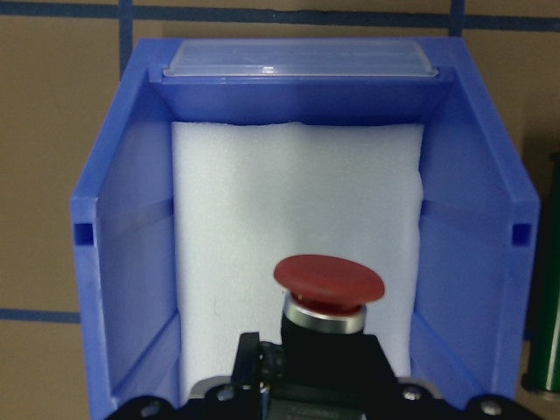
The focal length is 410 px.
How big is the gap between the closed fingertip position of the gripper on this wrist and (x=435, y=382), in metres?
0.130

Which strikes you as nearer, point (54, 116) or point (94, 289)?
point (94, 289)

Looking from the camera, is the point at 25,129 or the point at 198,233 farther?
the point at 25,129

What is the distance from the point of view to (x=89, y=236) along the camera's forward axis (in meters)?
0.178

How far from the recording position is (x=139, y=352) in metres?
0.226

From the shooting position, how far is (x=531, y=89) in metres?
0.300

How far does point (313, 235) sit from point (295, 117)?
0.082 meters

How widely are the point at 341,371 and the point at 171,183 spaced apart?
19.4 centimetres

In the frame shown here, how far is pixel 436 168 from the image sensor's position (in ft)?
0.838

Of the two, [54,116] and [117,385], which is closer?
[117,385]

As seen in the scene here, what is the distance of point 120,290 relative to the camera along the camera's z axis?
7.95 inches

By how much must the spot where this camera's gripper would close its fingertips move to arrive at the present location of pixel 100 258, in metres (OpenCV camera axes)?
(-0.094, -0.036, 0.021)

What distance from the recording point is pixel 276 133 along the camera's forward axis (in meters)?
0.276

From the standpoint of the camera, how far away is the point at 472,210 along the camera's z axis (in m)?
0.208

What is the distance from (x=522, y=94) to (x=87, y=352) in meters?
0.330

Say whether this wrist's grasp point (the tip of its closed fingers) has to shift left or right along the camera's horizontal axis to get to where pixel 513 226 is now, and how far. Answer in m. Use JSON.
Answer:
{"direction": "right", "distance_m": 0.086}

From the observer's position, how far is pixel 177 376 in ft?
0.960

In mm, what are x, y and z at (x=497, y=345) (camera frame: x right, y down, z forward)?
(97, 60, 183)

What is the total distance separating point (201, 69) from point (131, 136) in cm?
6.0

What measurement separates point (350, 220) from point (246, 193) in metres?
0.075

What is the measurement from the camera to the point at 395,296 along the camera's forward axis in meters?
0.290

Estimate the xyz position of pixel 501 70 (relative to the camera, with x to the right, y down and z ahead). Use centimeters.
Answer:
(16.2, -10.4, 29.9)

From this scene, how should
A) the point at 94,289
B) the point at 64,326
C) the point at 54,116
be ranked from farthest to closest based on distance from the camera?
the point at 64,326
the point at 54,116
the point at 94,289

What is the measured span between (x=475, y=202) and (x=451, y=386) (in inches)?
4.09

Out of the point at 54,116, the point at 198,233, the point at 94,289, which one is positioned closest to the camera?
the point at 94,289

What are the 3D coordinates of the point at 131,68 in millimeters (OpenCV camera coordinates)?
(-87, -83, 235)

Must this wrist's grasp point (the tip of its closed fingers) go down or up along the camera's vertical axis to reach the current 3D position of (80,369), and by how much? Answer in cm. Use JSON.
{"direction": "down", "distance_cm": 7.3}
